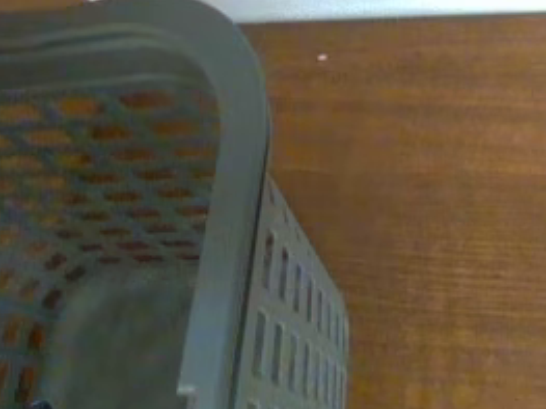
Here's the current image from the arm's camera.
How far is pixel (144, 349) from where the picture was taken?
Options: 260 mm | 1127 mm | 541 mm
541 mm
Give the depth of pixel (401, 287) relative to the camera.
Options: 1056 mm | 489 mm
489 mm
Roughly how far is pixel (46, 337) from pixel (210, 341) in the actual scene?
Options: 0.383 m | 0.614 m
0.383 m
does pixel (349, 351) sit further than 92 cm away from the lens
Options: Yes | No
No
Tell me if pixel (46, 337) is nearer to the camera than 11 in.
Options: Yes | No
No
